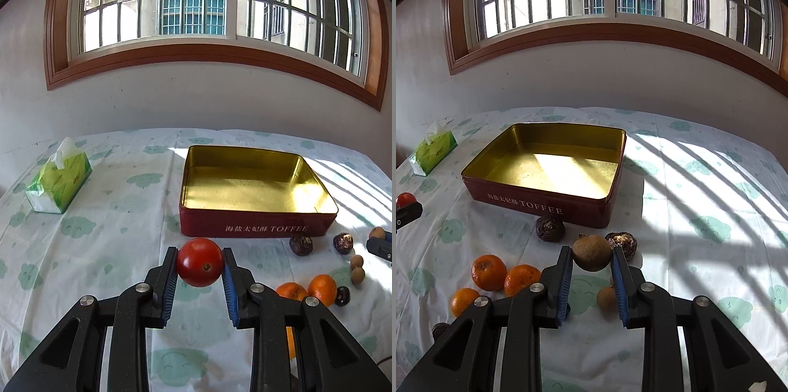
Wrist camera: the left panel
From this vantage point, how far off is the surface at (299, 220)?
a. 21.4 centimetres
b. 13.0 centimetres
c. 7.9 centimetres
a. 21.4 centimetres
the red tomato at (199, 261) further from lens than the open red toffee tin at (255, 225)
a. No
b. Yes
a. No
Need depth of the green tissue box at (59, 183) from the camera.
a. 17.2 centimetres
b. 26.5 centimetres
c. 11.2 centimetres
b. 26.5 centimetres
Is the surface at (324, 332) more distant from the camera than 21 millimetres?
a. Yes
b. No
a. Yes
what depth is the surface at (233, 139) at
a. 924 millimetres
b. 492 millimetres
b. 492 millimetres
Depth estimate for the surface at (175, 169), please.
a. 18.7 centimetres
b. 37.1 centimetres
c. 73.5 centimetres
b. 37.1 centimetres
